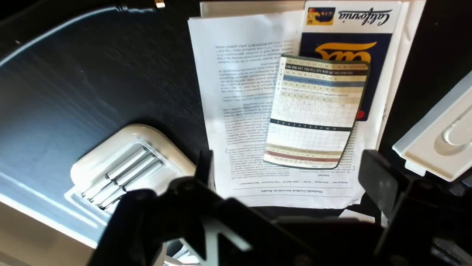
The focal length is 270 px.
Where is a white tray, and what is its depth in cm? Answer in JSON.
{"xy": [442, 148], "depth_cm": 33.2}
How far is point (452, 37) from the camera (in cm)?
27.4
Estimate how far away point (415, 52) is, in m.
0.28
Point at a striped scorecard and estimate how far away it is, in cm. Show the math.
Pixel: (313, 111)
Endpoints: (272, 104), (355, 119)
Size in the image = sqrt((355 - 272)**2 + (119 - 104)**2) = 84 px
Actual size ~ 9.9 cm
Distance = focal length * actual size / size in the image = 270 * 9.9 / 84 = 31.8 cm
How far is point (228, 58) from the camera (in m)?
0.30
